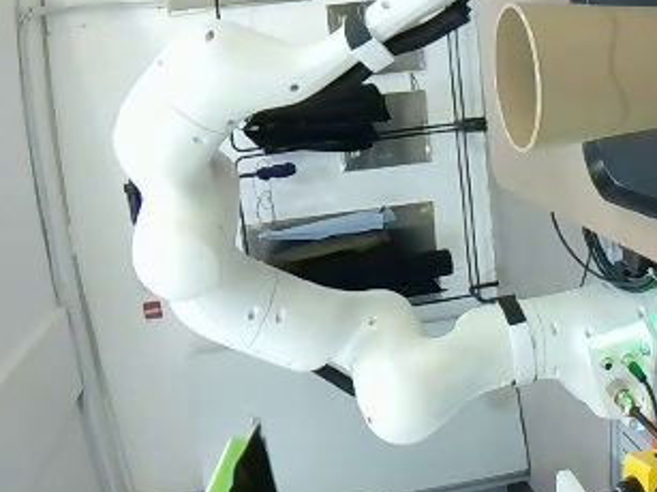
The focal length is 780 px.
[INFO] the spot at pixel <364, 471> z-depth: 14.7 feet
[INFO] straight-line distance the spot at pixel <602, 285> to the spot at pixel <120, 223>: 12.2 feet
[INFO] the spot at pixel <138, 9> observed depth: 13.8 feet
